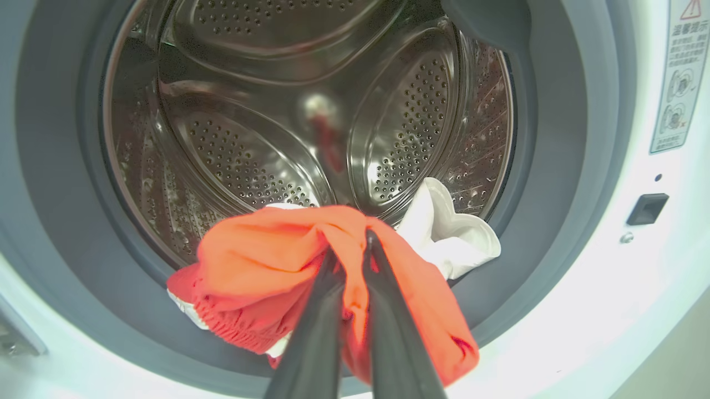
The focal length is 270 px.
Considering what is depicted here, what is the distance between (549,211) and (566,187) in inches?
0.81

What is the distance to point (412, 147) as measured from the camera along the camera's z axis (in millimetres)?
496

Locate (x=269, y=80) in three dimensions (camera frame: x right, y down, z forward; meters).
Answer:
(-0.137, -0.211, 0.418)

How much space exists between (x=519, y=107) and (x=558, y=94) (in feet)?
0.14

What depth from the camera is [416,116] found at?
18.51 inches

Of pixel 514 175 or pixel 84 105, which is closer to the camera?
pixel 84 105

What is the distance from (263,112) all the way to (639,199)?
18.34 inches

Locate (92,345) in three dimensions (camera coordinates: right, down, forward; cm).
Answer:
(-16.9, 8.4, 16.2)

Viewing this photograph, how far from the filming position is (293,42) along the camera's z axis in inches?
15.22

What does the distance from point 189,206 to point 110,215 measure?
0.27 meters

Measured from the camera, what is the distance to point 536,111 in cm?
17.0

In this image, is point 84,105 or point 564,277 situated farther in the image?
point 564,277

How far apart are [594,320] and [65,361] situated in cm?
39.1

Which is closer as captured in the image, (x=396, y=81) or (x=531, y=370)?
(x=531, y=370)

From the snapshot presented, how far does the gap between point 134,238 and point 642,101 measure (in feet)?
1.10

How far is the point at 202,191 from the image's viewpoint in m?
0.48

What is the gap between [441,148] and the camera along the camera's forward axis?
0.49 metres

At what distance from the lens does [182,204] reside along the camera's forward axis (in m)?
0.41

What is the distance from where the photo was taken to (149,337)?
0.17m

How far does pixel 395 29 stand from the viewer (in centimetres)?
38.8

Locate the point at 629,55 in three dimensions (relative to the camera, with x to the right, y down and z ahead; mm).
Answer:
(126, -74, 116)

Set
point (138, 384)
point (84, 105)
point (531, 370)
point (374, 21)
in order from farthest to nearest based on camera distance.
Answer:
1. point (374, 21)
2. point (531, 370)
3. point (138, 384)
4. point (84, 105)

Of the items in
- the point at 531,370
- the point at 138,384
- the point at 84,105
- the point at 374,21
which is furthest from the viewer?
the point at 374,21
